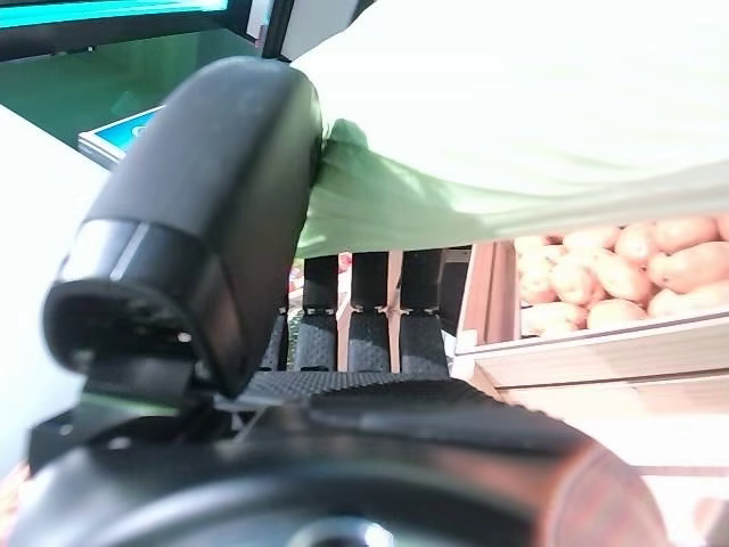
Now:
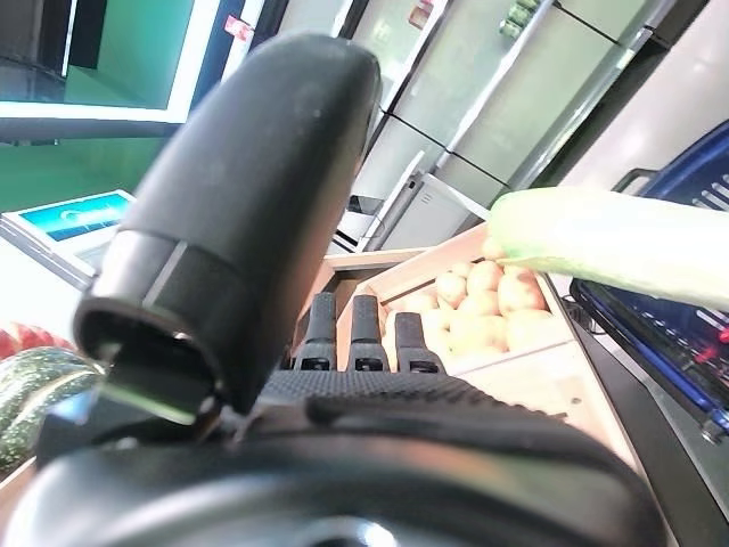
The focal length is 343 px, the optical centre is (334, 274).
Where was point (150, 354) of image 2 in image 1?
on the gripper
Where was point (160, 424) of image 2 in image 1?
on the gripper
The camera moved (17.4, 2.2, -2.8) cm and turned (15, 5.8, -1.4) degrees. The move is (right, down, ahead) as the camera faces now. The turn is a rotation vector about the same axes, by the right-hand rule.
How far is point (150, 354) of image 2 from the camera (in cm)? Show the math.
Match in image 1: it moves with the camera, so can't triangulate
Depth ~ 5.2 cm
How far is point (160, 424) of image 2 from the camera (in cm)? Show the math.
Match in image 1: it moves with the camera, so can't triangulate
Depth ~ 4.9 cm
